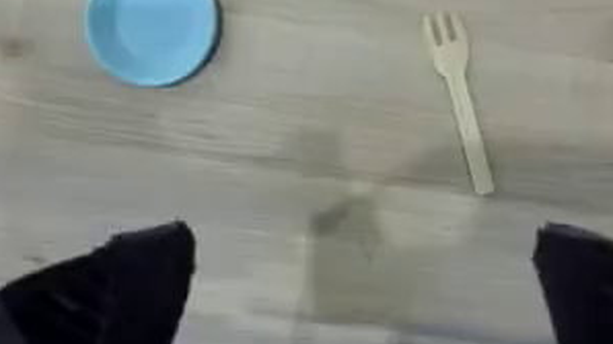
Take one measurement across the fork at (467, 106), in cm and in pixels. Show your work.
Physical size: about 11.0 cm
Edge pixels: (436, 11), (493, 181)
Size in the image = sqrt((493 - 436)^2 + (181 - 11)^2) = 179 px
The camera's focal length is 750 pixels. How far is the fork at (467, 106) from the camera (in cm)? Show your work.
Depth = focal length * physical size / size in the image = 750 * 11.0 / 179 = 46.1 cm
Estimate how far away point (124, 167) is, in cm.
46.2
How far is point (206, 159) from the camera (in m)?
0.462
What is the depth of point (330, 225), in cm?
46.2
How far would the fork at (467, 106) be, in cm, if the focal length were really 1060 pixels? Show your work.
Depth = focal length * physical size / size in the image = 1060 * 11.0 / 179 = 65.1 cm
